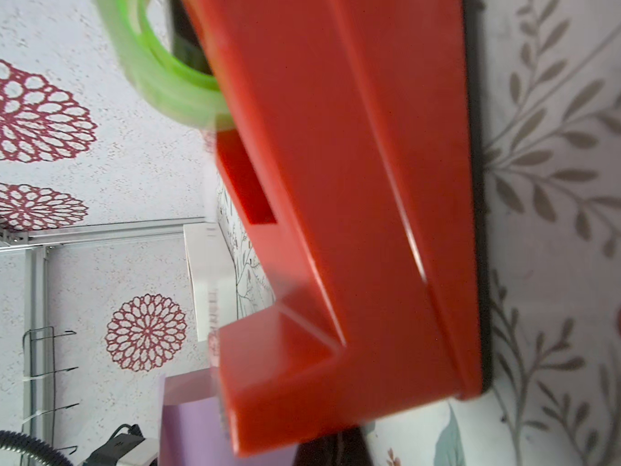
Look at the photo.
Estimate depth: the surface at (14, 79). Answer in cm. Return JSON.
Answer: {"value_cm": 40.8}
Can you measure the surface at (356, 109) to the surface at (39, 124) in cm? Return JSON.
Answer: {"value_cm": 59.0}
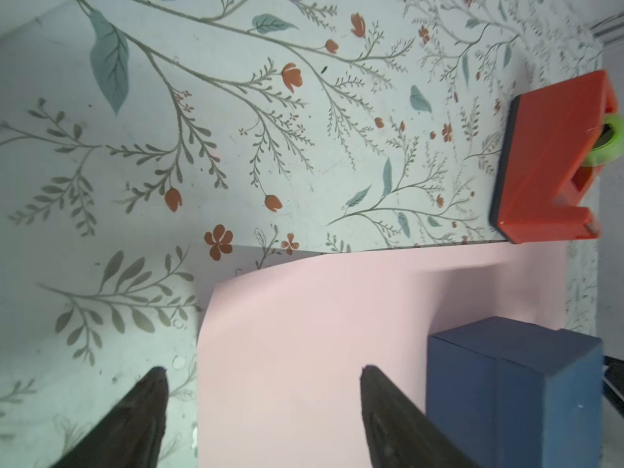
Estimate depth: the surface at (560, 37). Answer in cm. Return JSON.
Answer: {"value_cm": 39.3}
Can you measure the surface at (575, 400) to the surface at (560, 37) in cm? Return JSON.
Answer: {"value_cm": 41.6}
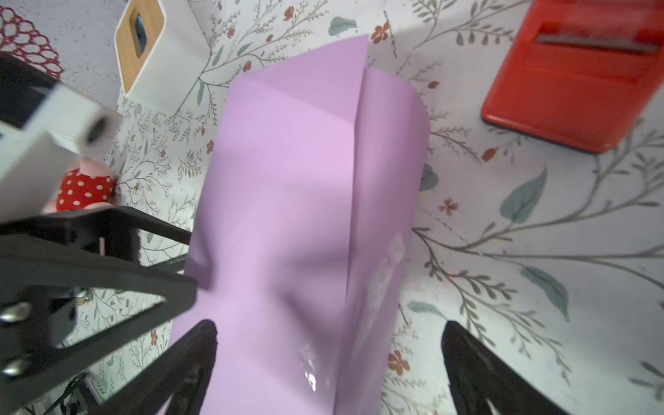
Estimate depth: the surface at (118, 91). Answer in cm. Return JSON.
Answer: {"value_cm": 57.0}
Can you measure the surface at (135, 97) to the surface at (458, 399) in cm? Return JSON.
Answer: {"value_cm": 44.7}
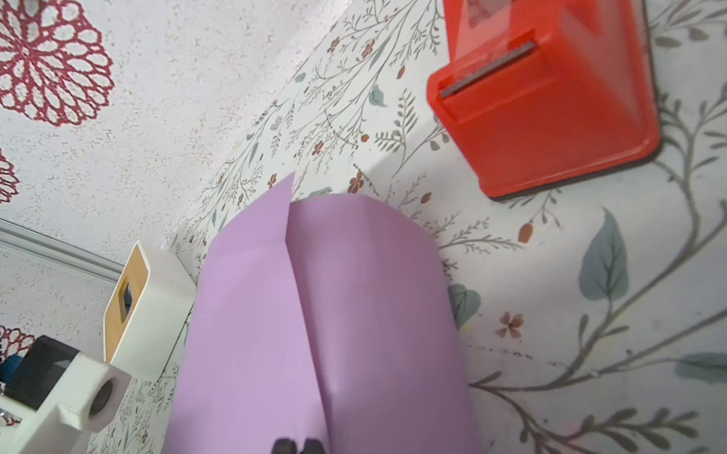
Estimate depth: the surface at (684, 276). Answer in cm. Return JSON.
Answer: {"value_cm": 13.6}
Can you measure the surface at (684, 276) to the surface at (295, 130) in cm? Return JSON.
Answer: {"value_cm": 32.8}
